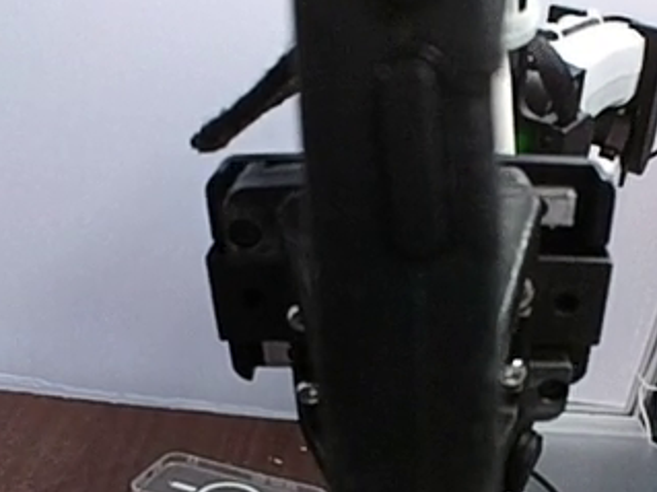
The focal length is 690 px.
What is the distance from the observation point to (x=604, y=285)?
16.6 cm

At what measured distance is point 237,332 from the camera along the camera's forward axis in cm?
18.7

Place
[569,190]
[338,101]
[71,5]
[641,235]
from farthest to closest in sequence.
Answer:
1. [641,235]
2. [71,5]
3. [569,190]
4. [338,101]

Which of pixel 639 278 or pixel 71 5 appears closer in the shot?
pixel 71 5

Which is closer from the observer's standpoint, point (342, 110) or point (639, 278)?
point (342, 110)

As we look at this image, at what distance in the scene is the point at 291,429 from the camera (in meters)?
0.644

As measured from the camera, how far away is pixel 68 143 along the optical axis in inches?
25.14

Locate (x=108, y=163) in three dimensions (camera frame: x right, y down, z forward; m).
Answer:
(-0.211, -0.082, 0.645)

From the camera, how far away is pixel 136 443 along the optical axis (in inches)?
23.49

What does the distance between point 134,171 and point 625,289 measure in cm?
50.3

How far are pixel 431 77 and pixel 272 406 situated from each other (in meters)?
0.687

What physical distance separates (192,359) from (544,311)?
577 millimetres

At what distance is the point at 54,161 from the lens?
2.115 ft

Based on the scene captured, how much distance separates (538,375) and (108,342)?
610 millimetres

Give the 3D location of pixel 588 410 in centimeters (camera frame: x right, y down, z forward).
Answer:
(28.4, 17.7, 70.6)

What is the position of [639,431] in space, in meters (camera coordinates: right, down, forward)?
(0.336, 0.196, 0.678)

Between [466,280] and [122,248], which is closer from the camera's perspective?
[466,280]

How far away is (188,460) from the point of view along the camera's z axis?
57.9cm

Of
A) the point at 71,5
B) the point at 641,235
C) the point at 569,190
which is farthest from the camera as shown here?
the point at 641,235

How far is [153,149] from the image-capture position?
0.639 metres

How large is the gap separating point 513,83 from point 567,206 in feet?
0.366

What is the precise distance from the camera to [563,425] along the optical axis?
67.9cm

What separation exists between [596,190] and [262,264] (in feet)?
0.280
